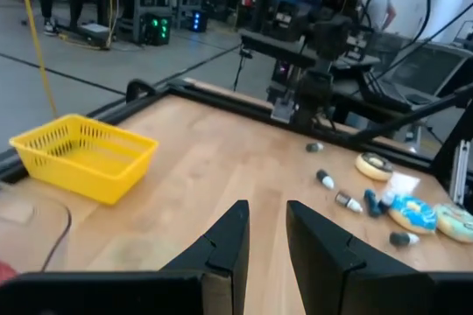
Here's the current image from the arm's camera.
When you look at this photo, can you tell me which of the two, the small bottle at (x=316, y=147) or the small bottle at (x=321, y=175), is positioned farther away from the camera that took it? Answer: The small bottle at (x=316, y=147).
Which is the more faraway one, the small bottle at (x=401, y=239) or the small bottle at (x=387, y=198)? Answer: The small bottle at (x=387, y=198).
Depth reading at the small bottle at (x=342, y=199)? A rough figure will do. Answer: 50 centimetres.
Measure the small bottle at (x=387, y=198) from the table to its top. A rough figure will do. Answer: 3 centimetres.
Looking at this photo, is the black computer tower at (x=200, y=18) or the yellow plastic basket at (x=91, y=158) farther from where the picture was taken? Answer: The black computer tower.
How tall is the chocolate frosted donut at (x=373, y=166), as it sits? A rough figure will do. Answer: 2 centimetres.
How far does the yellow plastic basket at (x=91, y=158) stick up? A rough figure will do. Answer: 6 centimetres.
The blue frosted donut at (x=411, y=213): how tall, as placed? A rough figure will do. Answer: 3 centimetres.
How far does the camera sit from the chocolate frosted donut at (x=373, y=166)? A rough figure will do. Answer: 61 centimetres.
